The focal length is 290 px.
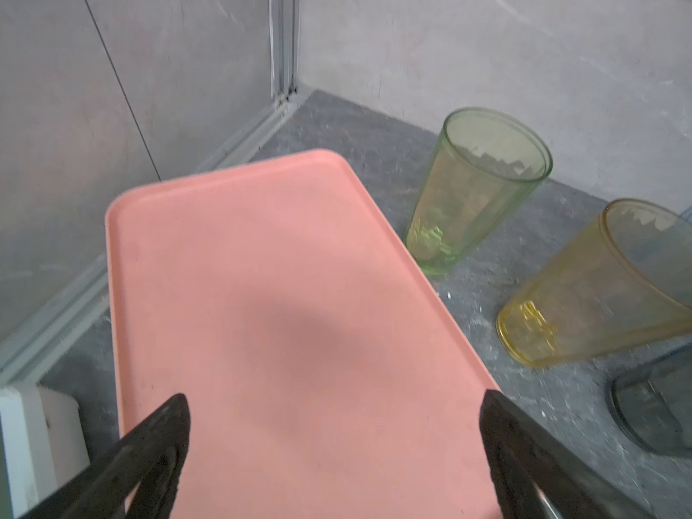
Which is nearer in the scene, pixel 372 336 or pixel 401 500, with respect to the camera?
pixel 401 500

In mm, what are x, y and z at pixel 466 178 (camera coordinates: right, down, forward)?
(88, -57, 217)

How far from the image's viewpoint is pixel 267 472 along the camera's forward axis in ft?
0.683

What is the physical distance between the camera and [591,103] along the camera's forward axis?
389 millimetres

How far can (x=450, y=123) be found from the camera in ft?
0.761

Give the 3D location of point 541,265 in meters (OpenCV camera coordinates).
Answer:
(0.232, 0.006, 0.357)

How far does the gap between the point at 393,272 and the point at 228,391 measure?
18.5 cm

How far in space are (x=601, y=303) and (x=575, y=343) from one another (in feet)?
0.158

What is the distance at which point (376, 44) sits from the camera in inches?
16.99

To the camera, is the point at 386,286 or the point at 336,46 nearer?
the point at 386,286

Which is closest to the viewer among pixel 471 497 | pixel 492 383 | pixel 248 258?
pixel 471 497

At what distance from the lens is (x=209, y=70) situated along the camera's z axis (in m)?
0.357

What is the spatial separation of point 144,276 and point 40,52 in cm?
17.4

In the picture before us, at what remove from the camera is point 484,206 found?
0.739ft

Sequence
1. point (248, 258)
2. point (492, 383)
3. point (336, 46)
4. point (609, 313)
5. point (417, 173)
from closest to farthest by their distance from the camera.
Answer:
point (609, 313) → point (492, 383) → point (248, 258) → point (417, 173) → point (336, 46)

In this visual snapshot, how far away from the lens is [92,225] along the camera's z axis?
29.7 cm

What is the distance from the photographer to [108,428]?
20.4 centimetres

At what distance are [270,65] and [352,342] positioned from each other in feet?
1.468

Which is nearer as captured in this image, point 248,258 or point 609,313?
point 609,313

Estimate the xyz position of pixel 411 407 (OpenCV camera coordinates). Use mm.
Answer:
(53, 113, 247)

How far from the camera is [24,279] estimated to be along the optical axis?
0.844 feet

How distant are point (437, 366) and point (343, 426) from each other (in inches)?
3.83

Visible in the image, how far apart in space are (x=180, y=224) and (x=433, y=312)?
27.4 cm
